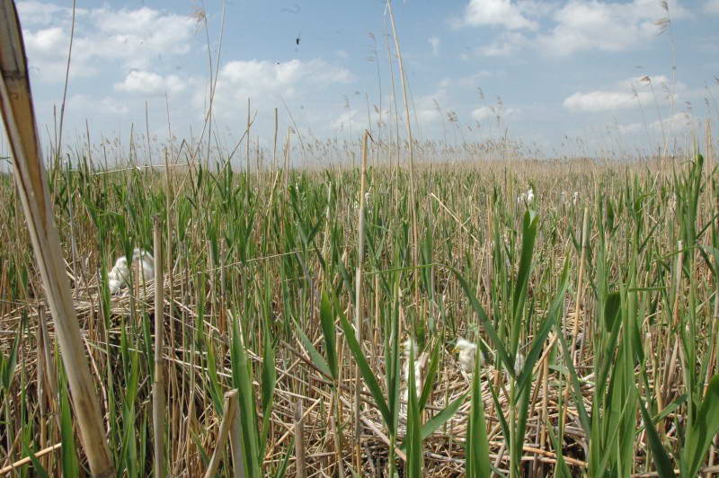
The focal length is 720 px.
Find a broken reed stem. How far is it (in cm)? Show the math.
Pixel: (359, 296)
Edges: (357, 466), (365, 129)
Span in the image = √((365 - 357)² + (466 - 129)²) = 337 px
Actual span ≈ 110.0 cm
Distance from the camera = focal length × actual span / span in the image = 720 × 110.0 / 337 = 235.0 cm
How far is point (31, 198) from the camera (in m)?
1.34
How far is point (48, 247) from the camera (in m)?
1.36
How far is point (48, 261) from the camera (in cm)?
136.2
